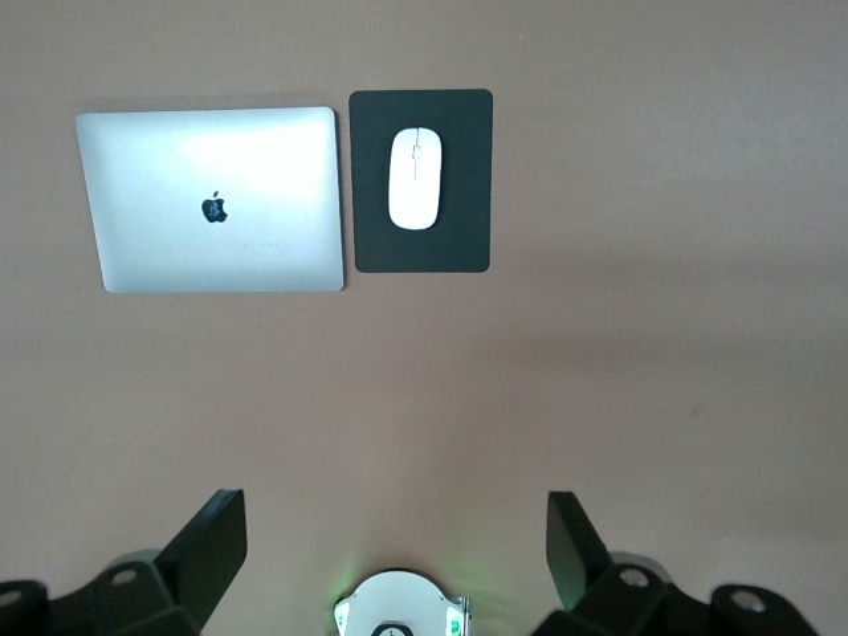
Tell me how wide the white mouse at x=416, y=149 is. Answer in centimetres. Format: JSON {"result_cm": 5.6}
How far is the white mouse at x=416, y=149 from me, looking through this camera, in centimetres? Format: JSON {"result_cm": 57.3}
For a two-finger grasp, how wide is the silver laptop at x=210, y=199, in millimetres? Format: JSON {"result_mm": 210}
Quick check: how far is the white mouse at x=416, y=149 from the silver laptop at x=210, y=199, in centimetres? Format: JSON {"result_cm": 25.4}
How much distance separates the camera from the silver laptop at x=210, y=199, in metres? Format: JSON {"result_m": 0.610}
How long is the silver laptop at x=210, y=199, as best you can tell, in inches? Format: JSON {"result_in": 12.0}
